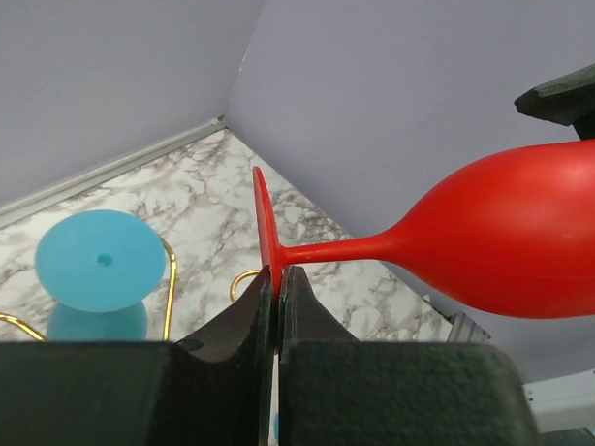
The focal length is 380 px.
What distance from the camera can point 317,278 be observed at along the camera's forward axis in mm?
772

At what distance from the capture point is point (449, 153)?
28.21 inches

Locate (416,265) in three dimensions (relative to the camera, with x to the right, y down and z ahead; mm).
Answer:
(49, 18, 157)

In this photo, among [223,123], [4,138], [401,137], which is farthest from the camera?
[223,123]

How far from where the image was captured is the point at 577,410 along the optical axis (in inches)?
18.22

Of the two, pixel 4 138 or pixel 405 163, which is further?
pixel 405 163

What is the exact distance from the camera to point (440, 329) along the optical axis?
0.825 metres

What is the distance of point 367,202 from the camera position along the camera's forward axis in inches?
34.03

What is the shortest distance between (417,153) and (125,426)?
0.779 meters

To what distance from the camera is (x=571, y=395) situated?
0.471 meters

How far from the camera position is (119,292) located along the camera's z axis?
236 millimetres

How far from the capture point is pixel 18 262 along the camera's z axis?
1.795 feet

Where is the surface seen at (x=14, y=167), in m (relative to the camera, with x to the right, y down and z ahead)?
(-0.422, -0.083, 0.564)

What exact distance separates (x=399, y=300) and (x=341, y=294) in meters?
0.149

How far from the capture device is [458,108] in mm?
670

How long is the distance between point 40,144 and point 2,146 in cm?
5.4

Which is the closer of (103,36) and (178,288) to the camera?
(103,36)

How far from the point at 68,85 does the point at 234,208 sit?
356mm

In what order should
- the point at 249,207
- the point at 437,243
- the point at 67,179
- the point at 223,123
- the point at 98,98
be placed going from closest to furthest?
the point at 437,243 → the point at 98,98 → the point at 67,179 → the point at 249,207 → the point at 223,123

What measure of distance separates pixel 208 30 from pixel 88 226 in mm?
573

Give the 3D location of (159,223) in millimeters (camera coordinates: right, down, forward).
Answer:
(-250, 1, 688)

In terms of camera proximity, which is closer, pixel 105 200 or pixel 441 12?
pixel 441 12

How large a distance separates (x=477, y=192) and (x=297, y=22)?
0.723 meters
